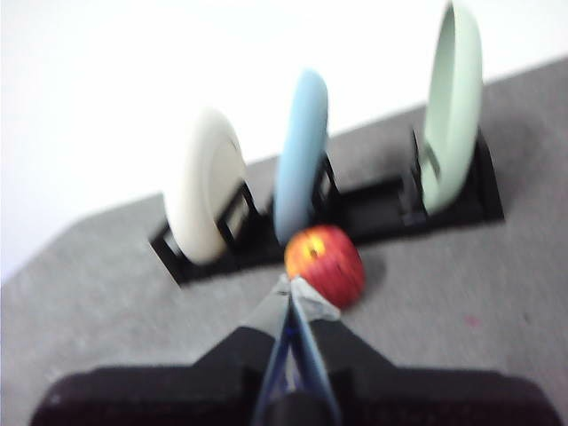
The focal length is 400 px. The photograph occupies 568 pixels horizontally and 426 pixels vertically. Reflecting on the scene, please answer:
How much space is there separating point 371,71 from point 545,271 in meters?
0.527

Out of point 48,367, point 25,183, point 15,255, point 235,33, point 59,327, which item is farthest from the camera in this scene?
point 15,255

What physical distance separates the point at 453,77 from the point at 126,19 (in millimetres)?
680

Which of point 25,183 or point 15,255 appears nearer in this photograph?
point 25,183

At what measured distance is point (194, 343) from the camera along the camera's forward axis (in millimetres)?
425

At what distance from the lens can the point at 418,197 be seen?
429 mm

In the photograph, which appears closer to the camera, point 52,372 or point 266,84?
point 52,372

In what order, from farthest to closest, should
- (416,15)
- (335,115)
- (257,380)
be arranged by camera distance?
(335,115) > (416,15) > (257,380)

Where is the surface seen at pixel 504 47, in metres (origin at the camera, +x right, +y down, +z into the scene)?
(0.359, -0.277, 0.677)

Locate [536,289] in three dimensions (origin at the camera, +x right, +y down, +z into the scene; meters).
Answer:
(0.187, 0.060, 0.307)

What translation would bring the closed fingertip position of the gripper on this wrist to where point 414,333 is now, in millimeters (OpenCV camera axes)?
(98, 71, 187)

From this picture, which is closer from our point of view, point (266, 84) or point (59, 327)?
point (59, 327)

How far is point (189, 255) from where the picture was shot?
1.574 ft

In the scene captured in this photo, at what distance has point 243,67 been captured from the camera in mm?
781

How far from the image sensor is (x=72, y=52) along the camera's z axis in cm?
82.8

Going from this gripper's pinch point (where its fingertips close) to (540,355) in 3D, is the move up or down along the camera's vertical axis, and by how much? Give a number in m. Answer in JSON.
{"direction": "down", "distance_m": 0.069}

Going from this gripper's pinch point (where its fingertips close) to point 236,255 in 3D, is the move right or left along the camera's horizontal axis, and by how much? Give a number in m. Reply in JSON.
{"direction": "left", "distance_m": 0.069}

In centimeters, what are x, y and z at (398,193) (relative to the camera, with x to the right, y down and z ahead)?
(13.5, -2.2, 50.2)

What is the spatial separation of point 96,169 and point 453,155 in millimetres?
874

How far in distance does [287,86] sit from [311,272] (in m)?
0.532

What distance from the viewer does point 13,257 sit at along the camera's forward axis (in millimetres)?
1142

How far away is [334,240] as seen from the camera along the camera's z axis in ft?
1.185

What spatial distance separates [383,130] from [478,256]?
0.405m

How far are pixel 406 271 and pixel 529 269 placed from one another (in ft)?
0.332

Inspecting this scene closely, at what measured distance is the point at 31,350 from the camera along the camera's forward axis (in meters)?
0.563

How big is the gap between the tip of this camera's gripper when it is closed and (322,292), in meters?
0.225

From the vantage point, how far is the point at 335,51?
73.4cm
